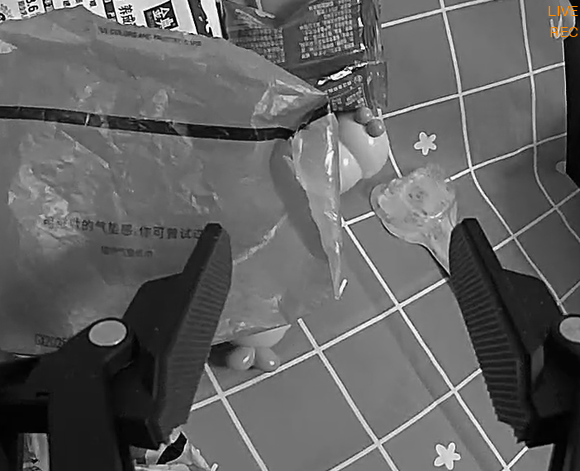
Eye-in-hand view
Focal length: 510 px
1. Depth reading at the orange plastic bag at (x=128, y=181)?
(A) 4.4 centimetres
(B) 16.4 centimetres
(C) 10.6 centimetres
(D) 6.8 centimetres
B
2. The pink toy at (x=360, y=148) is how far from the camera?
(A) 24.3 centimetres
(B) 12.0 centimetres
A
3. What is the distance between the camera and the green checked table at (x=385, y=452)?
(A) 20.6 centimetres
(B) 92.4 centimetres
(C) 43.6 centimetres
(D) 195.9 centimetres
A
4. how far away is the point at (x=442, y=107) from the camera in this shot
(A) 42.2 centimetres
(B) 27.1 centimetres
B
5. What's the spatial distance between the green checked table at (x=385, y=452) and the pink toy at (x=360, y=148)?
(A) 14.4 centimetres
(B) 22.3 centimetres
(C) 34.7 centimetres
A
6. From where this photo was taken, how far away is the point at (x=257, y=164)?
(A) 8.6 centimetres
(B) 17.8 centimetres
B
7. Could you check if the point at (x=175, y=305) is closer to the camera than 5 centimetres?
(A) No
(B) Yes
A
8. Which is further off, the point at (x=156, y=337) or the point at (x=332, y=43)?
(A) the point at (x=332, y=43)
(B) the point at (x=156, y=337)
A
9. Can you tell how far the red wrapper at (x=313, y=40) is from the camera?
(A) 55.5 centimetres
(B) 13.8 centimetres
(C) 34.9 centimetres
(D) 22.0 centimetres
D
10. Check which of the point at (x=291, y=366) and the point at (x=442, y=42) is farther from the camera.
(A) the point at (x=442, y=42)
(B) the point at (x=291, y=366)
A
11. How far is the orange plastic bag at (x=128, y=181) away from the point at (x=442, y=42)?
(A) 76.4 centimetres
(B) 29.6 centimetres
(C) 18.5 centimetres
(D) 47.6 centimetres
C
